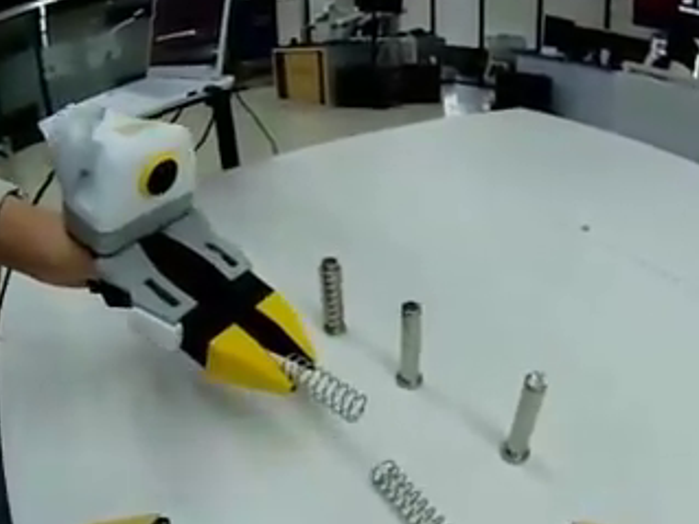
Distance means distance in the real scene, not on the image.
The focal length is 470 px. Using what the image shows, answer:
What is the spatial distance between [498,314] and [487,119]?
77.0cm

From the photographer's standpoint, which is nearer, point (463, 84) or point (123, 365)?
point (123, 365)

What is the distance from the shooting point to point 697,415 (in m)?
0.237

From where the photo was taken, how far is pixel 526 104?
416.2 centimetres

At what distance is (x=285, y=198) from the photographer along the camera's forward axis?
585 mm

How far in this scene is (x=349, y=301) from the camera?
0.372m

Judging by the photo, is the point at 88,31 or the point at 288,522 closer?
the point at 288,522

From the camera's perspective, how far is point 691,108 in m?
0.889

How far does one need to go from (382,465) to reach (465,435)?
5.7 centimetres

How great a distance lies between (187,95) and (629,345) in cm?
57.7

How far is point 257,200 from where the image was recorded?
1.917 feet

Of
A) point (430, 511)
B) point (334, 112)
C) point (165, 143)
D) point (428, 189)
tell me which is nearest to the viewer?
point (430, 511)

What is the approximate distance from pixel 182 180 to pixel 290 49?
530.0 cm

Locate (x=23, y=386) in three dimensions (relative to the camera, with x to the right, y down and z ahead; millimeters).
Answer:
(-263, 90, 295)

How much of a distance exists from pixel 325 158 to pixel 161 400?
0.525m

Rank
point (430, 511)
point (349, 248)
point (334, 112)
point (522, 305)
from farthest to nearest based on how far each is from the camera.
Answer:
point (334, 112) > point (349, 248) > point (522, 305) > point (430, 511)

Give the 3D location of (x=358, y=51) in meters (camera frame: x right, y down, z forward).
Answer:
(0.087, -2.344, 4.784)

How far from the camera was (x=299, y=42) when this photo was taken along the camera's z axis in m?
5.452

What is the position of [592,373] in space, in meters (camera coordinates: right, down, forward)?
(0.168, 0.073, 0.282)

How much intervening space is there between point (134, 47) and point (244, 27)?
1441 mm

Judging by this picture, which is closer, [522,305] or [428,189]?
[522,305]

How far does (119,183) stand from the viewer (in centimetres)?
21.9

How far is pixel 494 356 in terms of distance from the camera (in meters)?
0.306
